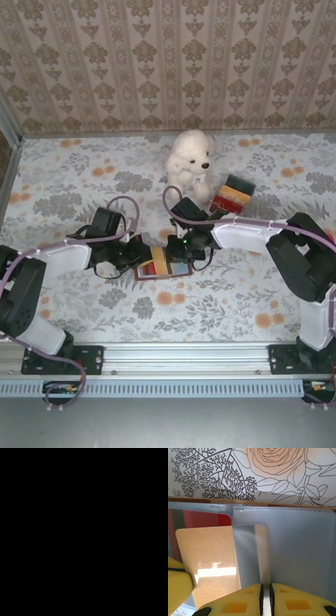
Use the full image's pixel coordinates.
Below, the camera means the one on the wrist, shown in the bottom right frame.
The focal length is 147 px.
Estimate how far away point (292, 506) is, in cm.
8.1
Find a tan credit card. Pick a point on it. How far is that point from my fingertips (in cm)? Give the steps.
Where the fingertips would meet: pixel (266, 589), depth: about 9.3 cm
Tan credit card: pixel (211, 560), depth: about 9.1 cm
Forward = object depth - fingertip depth = 9.1 - 9.3 = -0.2 cm
Right of the fingertips: about -3.4 cm
Down from the fingertips: about -1.9 cm
Straight-line distance = sqrt(forward^2 + right^2 + down^2) = sqrt((-0.2)^2 + (-3.4)^2 + (-1.9)^2) = 3.9 cm
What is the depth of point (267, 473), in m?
0.082
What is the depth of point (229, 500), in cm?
9.9
